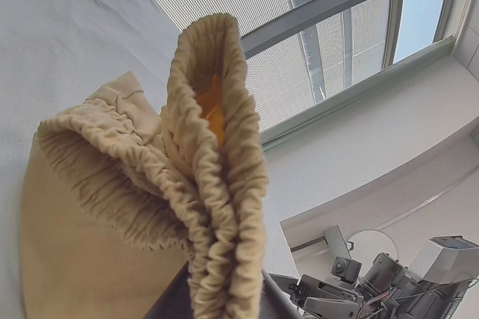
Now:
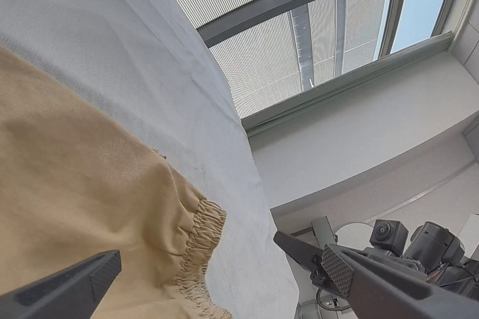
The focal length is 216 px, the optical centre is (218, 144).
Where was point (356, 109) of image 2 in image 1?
[364, 119]
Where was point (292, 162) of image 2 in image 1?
[305, 174]
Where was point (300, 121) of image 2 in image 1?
[310, 134]
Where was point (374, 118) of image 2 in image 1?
[382, 127]
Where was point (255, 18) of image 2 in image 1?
[262, 44]
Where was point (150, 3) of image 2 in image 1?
[168, 55]
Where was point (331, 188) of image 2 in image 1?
[343, 197]
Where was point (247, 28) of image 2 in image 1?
[255, 53]
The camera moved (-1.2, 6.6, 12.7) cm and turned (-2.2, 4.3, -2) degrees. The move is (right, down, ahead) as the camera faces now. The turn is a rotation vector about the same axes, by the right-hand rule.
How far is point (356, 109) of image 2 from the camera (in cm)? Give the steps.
Match in image 1: (364, 119)
Lens distortion: too large to triangulate
Depth by eye ≈ 183.2 cm
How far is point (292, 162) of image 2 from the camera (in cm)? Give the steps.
Match in image 1: (305, 174)
Lens distortion: small
Without the rotation = (305, 174) rotated by (2.2, -4.3, 2) degrees = (285, 168)
Disparity in x = 285 - 292 = -7 px, too small to triangulate
Depth by eye ≈ 192.6 cm
